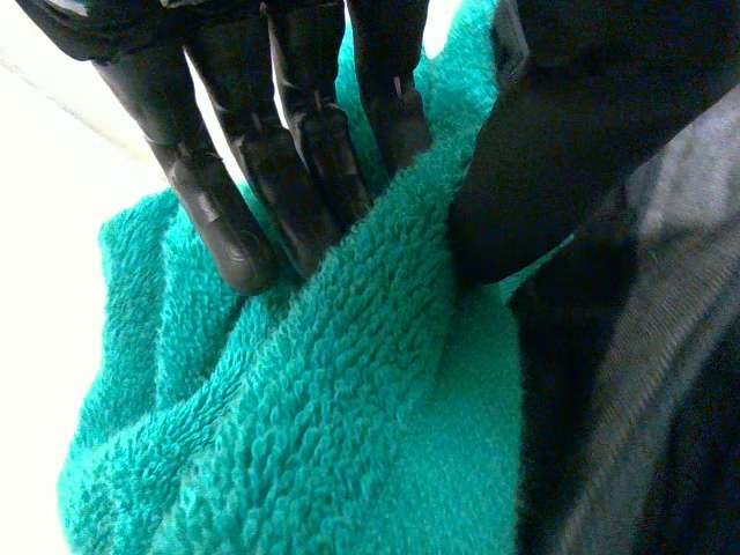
Prompt: what's the real distance the surface at column 108, row 167 to the surface at column 47, row 63
A: 81 mm B: 115 mm
Response: B

Prompt: The surface at column 83, row 141 is how far from the surface at column 89, row 172?
A: 46 mm B: 30 mm
Response: A

Prompt: the depth at the surface at column 83, row 141?
A: 738 mm B: 457 mm
Response: B

Prompt: Camera-to-surface at column 47, row 63 range?
A: 248 mm B: 137 mm C: 449 mm
Response: C

Prompt: depth from camera for the surface at column 89, row 172
A: 1501 mm B: 436 mm C: 809 mm
Response: B

Prompt: Work out how far the surface at column 145, row 186 is from the camera's viewpoint.
A: 130 mm B: 251 mm C: 484 mm
Response: C

Prompt: Give me the range from the camera to the surface at column 108, row 167.
A: 461 mm B: 773 mm C: 275 mm
Response: A

